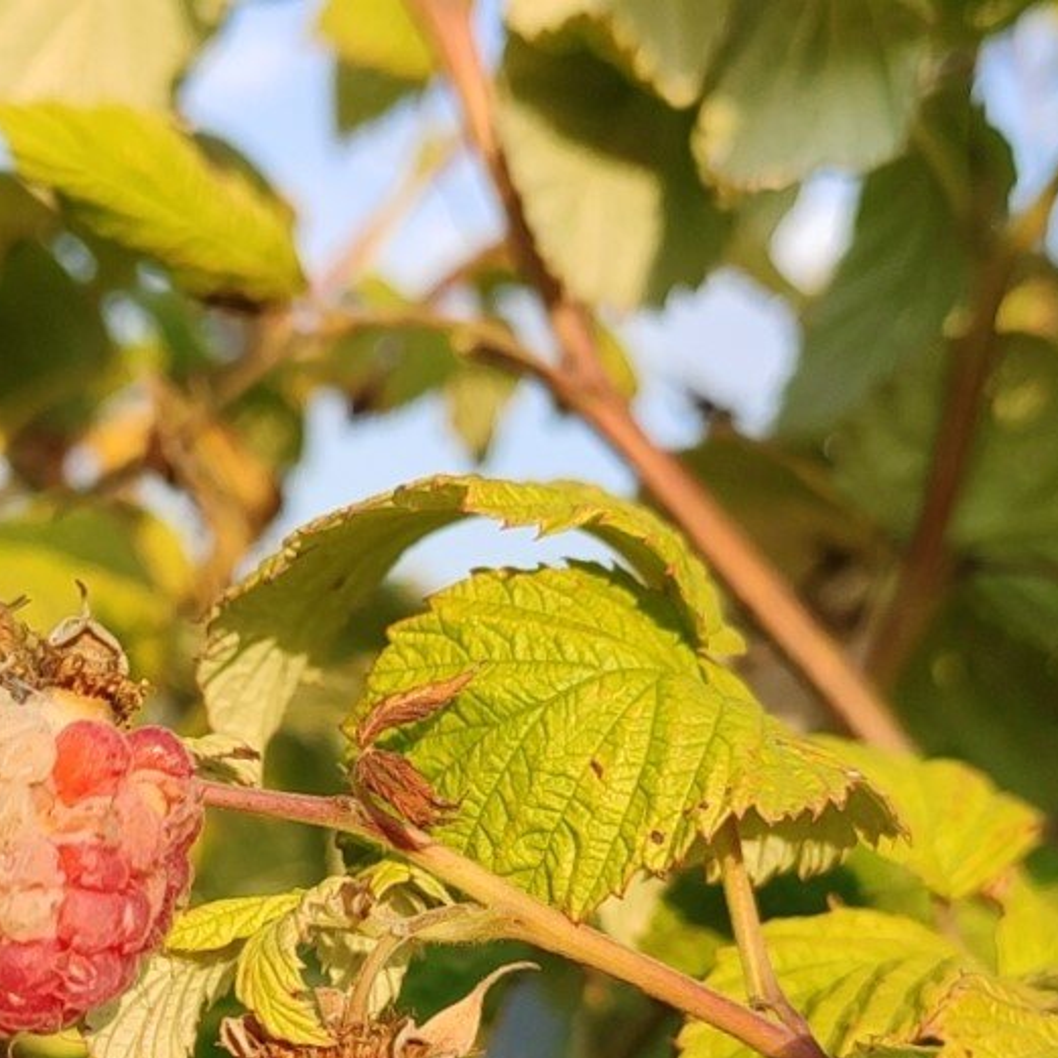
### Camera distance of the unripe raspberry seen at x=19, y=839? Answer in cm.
18.5 centimetres

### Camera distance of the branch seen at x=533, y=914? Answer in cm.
19.2 centimetres

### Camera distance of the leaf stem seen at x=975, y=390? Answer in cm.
30.4 centimetres

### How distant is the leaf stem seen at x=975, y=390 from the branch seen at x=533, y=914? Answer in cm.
12.9 centimetres

